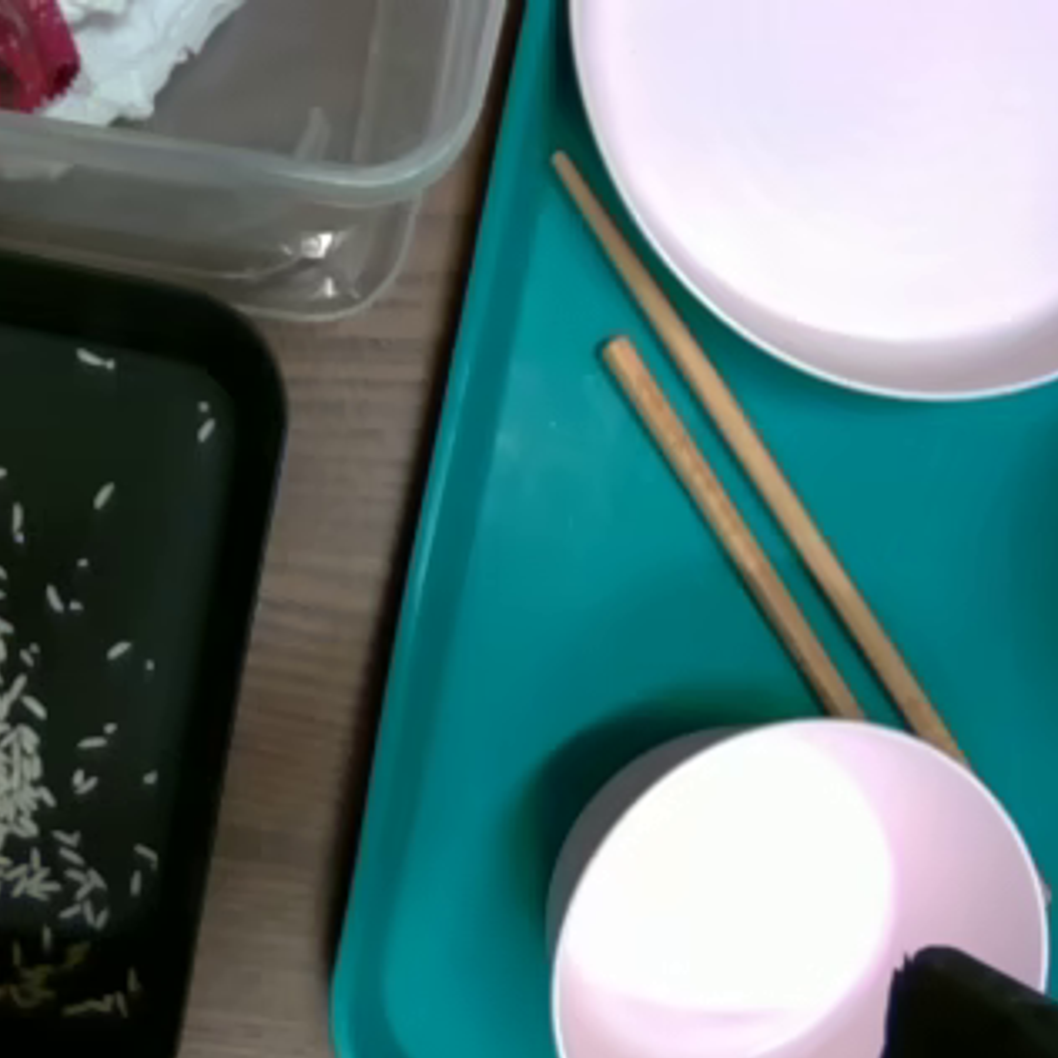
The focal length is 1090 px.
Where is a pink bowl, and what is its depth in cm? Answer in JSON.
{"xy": [795, 852], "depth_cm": 28.9}
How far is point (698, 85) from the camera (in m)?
0.271
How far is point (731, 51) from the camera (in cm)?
27.2
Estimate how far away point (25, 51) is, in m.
0.222
